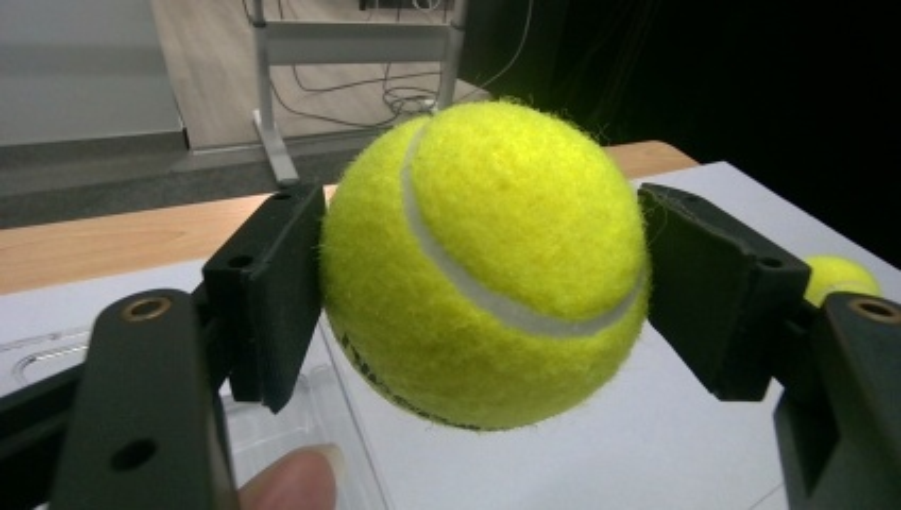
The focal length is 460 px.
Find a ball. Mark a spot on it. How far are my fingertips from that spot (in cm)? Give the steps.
Where the fingertips would meet: at (470, 235), depth ~ 10.8 cm
Ball: at (483, 260), depth ~ 6.4 cm
Ahead = object depth - fingertip depth = 6.4 - 10.8 = -4.4 cm
Right of the fingertips ~ 0.0 cm
Down from the fingertips ~ 0.5 cm
Straight-line distance = sqrt(ahead**2 + right**2 + down**2) = sqrt((-4.4)**2 + 0.0**2 + 0.5**2) = 4.4 cm
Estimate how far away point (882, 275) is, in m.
0.480
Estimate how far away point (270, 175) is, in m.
1.608
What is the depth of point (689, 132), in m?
1.384
